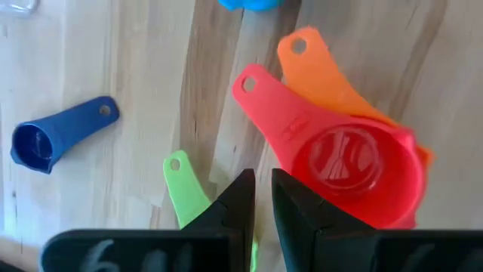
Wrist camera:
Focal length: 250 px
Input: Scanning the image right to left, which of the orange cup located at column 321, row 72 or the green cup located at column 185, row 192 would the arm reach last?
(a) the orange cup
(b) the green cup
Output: (b) the green cup
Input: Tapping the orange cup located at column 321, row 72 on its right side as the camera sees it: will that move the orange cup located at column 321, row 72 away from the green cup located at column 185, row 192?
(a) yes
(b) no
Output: (b) no
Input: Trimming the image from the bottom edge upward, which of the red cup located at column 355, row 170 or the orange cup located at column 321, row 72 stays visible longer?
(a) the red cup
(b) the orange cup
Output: (b) the orange cup
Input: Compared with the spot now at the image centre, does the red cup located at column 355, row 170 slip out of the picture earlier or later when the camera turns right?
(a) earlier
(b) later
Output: (b) later
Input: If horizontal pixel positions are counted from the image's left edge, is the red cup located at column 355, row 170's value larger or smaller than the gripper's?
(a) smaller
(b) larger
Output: (b) larger
